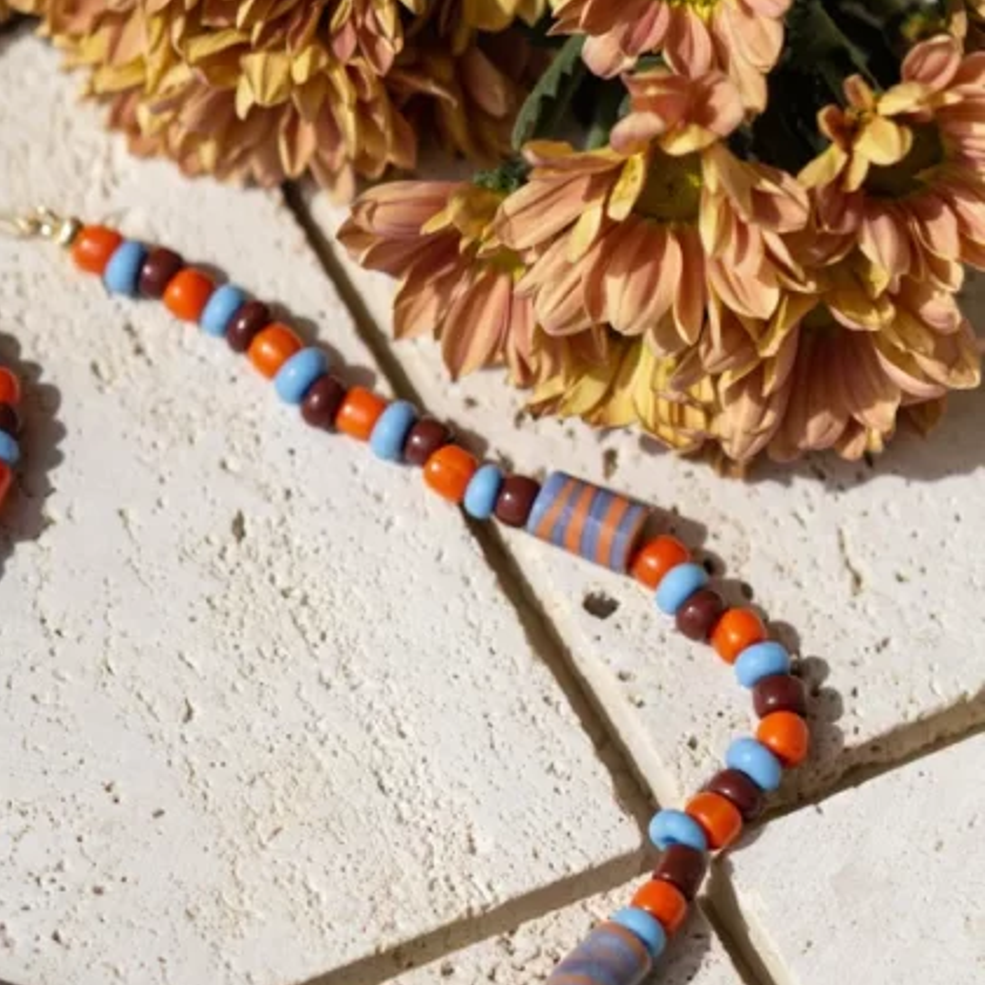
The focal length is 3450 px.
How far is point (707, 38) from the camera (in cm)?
45.4
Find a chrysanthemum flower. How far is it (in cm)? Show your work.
Location: (655, 221)
Endpoints: (521, 254), (798, 186)
Size in pixels = √((798 - 521)² + (254 - 186)²) = 285 px
Real size ≈ 3.8 cm
Depth = focal length · real size / size in pixels = 3450 · 3.8 / 285 = 46.0 cm
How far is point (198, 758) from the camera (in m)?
0.507
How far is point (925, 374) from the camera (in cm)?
48.4
